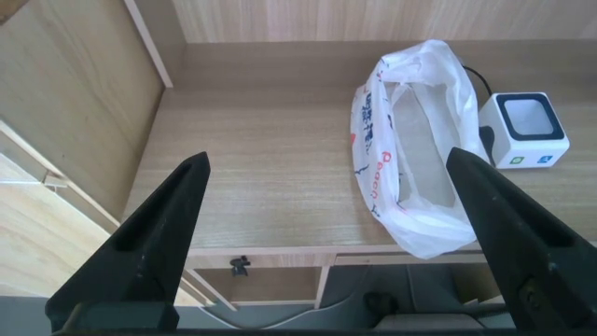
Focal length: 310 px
- distance between pixel (385, 272) and the counter located at (261, 160): 81.0 centimetres
- the counter located at (261, 160)/pixel (385, 272) closer to camera: the counter located at (261, 160)
- distance camera to the scanner located at (522, 126): 48.1 centimetres
- lens-to-bag located at (367, 140) distance: 45.1 centimetres
